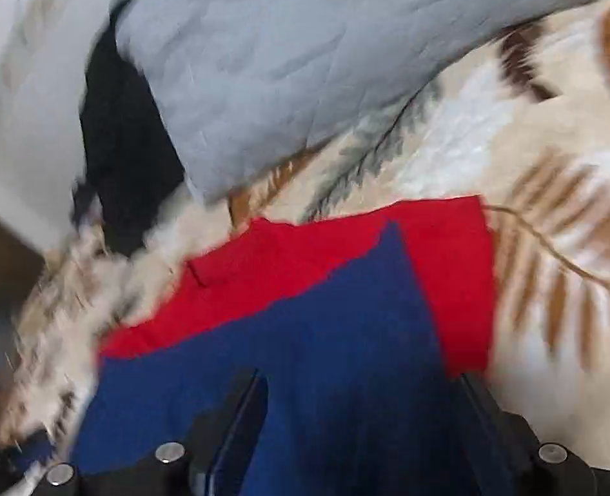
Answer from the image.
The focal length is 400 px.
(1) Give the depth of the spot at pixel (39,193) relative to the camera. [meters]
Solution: It's about 1.210 meters away.
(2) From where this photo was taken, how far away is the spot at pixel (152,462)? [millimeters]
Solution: It's 71 millimeters away.
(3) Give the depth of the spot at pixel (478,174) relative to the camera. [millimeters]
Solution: 256 millimeters from the camera.
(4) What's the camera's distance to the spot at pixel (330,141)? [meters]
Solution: The camera is 0.392 meters from the spot at pixel (330,141).
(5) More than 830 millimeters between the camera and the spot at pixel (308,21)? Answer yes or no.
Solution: No
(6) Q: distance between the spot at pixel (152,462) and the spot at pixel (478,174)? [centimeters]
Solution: I get 26.0 centimeters.
